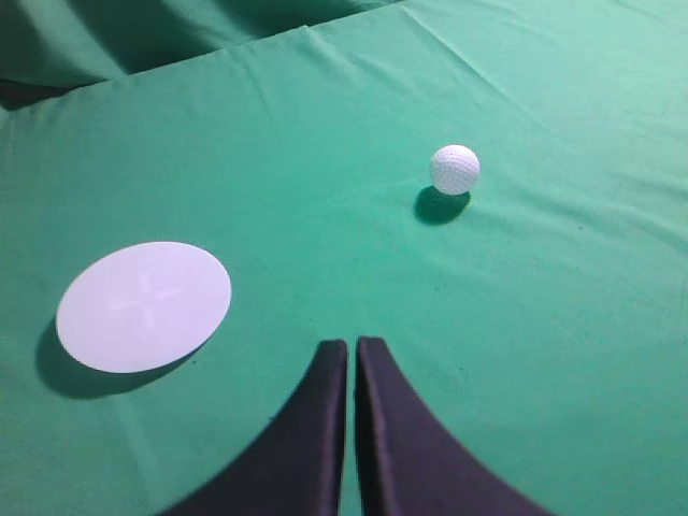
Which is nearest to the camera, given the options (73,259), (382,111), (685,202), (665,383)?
(665,383)

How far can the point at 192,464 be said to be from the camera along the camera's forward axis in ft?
0.982

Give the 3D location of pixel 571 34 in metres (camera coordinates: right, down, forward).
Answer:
(0.255, -0.230, 0.598)

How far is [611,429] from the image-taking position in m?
0.284

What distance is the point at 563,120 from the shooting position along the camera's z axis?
0.485 m

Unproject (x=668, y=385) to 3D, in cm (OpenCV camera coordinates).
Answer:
(18.1, 8.1, 29.8)

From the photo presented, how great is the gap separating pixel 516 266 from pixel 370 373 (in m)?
0.297

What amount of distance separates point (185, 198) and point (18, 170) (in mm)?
199

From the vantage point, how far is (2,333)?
15.16 inches

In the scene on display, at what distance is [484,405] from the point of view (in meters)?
0.302

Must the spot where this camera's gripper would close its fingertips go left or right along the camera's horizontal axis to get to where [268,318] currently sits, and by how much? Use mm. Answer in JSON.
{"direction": "left", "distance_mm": 55}

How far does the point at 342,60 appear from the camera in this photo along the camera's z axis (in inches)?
24.56

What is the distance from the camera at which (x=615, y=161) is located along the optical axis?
437mm

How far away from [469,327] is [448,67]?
1.131ft

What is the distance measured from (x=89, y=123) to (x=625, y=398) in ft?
1.866

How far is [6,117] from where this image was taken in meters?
0.621

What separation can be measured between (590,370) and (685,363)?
53 millimetres

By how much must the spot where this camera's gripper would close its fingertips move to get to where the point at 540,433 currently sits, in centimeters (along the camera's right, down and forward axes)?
(10.4, 7.3, 16.7)

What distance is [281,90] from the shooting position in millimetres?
591

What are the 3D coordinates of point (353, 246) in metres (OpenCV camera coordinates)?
(0.007, 0.005, 0.405)

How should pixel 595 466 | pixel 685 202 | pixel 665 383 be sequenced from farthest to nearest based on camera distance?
pixel 685 202 → pixel 665 383 → pixel 595 466

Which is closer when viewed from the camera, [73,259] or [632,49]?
[73,259]

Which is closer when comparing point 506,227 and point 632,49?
point 506,227

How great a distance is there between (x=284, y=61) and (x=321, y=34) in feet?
0.253

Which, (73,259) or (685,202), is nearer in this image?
(685,202)

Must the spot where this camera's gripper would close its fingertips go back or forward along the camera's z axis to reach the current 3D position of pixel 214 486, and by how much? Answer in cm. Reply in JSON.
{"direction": "back", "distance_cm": 5.5}

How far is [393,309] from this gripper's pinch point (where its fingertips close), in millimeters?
240
